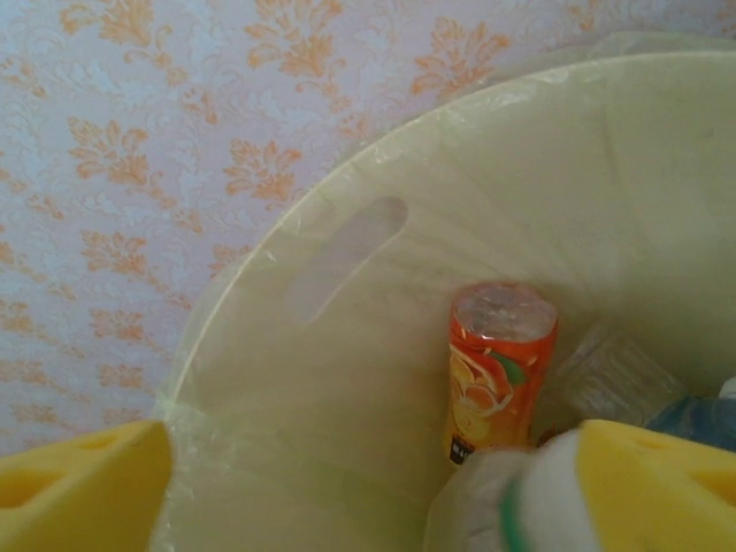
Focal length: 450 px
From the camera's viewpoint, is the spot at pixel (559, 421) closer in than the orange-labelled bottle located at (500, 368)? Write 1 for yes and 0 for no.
0

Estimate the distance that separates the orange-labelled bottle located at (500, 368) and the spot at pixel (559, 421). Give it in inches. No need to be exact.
The distance from the orange-labelled bottle located at (500, 368) to the spot at pixel (559, 421) is 4 in.

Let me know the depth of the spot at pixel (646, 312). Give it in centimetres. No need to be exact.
Along the camera's viewing axis, the spot at pixel (646, 312) is 26 cm out.

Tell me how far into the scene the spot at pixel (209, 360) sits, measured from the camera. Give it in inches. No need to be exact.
Measured from the camera, the spot at pixel (209, 360) is 8 in away.

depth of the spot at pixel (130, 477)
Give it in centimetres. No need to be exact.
In camera coordinates, the spot at pixel (130, 477) has a depth of 8 cm.

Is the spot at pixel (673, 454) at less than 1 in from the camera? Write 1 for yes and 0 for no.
0

